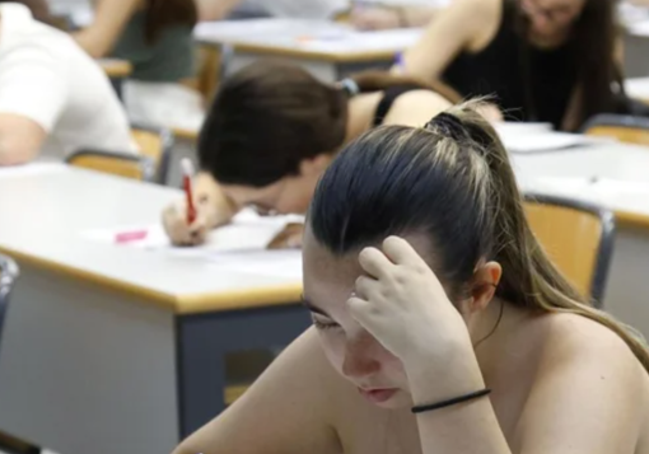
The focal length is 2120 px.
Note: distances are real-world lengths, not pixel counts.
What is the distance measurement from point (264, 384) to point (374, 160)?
0.38m

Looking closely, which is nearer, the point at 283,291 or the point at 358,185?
the point at 358,185

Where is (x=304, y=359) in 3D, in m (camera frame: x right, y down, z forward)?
(-0.02, 0.13, 2.08)

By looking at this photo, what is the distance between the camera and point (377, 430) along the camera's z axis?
2.02 metres

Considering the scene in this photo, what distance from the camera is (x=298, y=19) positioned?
26.1 feet

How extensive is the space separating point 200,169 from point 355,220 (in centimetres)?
203

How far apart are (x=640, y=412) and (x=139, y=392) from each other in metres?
1.70

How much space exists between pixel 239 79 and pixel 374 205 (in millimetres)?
1751

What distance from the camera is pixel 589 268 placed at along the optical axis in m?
3.41

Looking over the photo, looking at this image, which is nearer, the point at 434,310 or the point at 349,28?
the point at 434,310

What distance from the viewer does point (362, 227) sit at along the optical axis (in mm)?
1787

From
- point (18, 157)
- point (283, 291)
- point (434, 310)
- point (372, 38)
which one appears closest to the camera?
point (434, 310)

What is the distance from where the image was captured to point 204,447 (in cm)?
214

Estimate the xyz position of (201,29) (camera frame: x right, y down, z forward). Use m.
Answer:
(-0.44, -0.71, 7.67)

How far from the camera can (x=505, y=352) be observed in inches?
76.6

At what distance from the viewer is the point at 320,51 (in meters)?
6.82

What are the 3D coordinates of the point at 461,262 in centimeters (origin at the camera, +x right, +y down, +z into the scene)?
(12, 3, 182)

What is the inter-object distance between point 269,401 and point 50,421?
1.77 metres

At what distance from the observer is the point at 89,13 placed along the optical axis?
788 centimetres

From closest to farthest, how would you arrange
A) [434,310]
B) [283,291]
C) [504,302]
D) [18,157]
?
[434,310] → [504,302] → [283,291] → [18,157]

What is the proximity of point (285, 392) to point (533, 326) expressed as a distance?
28 centimetres

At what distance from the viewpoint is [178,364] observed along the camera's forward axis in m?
3.32

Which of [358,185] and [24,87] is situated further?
[24,87]
